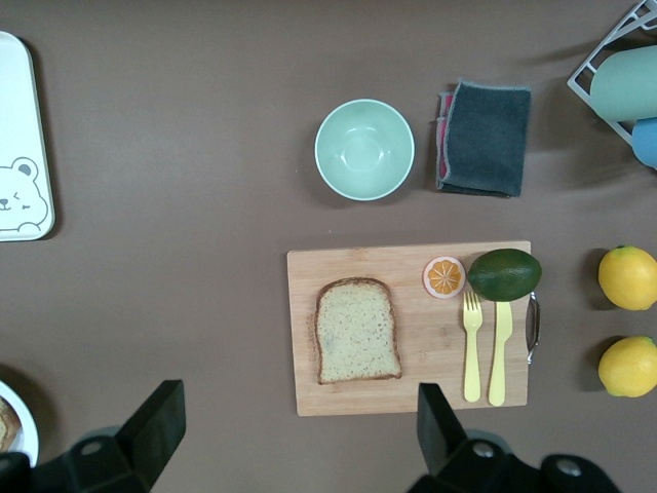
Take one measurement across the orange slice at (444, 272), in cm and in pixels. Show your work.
Actual span ≈ 5.7 cm
Opposite edges: (444, 256), (444, 298)
Span in pixels = 298 - 256 = 42 px
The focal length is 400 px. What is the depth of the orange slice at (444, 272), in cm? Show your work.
Distance = focal length * actual span / span in pixels = 400 * 5.7 / 42 = 54.3 cm
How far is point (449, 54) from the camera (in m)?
0.51
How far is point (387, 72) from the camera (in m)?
0.52
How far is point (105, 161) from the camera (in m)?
0.54
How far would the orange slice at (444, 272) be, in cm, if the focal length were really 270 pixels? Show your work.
Distance = focal length * actual span / span in pixels = 270 * 5.7 / 42 = 36.6 cm
